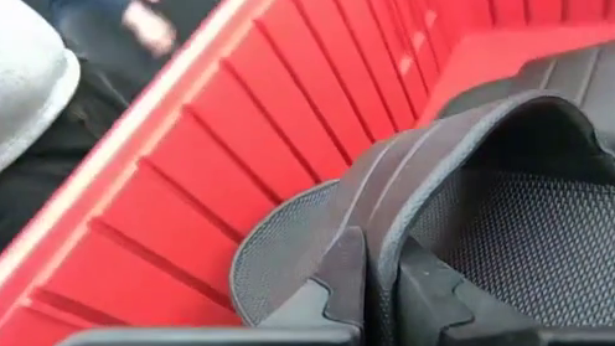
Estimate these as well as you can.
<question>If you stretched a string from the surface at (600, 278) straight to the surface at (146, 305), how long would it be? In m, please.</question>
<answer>0.187m.</answer>
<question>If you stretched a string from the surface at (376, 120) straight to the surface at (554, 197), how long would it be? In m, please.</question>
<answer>0.207m.</answer>
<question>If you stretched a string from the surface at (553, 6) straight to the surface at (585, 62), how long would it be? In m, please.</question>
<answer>0.118m.</answer>
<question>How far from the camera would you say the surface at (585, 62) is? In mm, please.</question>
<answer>261mm.</answer>
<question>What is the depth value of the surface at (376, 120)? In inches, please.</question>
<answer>13.1in.</answer>
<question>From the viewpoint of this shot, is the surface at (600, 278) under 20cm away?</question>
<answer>Yes.</answer>
